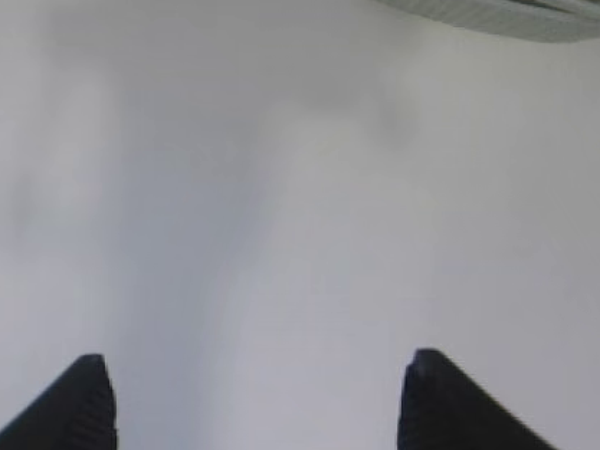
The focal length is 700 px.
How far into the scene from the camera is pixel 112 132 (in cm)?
32.2

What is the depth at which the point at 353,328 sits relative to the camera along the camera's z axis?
32.7 cm

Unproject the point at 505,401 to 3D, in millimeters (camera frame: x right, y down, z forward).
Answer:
(94, 81, 330)

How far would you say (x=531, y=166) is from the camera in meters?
0.33

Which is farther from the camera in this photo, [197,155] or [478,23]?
[197,155]

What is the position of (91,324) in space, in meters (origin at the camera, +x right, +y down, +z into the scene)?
(-0.097, 0.046, 0.323)

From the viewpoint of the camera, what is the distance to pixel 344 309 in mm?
327

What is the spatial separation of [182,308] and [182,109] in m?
0.09

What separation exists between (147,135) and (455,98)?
0.466 feet

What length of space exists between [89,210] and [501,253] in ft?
0.62

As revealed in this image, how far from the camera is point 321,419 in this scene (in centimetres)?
32.8

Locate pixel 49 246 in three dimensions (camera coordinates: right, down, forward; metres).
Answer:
(-0.116, 0.010, 0.321)

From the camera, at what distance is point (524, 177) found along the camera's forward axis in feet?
1.08

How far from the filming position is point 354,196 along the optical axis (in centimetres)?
32.6

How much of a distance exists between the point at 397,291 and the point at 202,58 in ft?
0.46

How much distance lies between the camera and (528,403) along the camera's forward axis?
0.33m

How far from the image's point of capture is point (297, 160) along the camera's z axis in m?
0.33

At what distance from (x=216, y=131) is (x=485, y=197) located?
0.416 feet

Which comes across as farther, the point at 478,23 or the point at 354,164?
the point at 354,164

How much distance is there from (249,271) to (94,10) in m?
0.14
